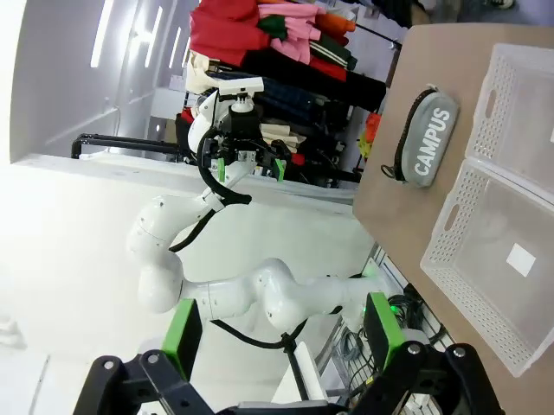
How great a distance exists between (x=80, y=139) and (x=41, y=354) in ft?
6.408

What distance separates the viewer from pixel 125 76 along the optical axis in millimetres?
3393

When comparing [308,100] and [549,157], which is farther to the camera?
[308,100]

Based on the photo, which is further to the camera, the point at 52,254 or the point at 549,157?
the point at 52,254

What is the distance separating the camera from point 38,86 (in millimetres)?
1535

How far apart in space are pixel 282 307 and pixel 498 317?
50.6 cm

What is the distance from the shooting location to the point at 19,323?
1865 mm

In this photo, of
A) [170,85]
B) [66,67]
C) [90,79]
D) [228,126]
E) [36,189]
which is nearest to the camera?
[228,126]

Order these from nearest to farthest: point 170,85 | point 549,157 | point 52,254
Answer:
point 549,157, point 52,254, point 170,85

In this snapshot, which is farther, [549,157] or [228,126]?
[228,126]

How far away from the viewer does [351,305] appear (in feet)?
2.833

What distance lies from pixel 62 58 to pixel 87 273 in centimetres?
160.9

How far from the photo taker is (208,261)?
191.8 centimetres

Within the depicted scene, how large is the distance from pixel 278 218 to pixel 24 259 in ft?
5.980

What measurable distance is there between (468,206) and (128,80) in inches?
164.92

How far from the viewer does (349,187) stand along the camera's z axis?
2.654 metres

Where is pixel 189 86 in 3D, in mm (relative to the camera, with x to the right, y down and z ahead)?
(-544, -758, 1718)

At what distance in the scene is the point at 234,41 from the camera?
4.790 ft

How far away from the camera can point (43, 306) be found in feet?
6.057

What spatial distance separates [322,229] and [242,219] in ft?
1.698

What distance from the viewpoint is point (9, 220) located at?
5.051 feet

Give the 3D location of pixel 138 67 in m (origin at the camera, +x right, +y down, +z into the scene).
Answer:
(-1.990, -2.067, 3.779)

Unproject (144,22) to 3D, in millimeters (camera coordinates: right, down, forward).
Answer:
(-1840, -2597, 3438)
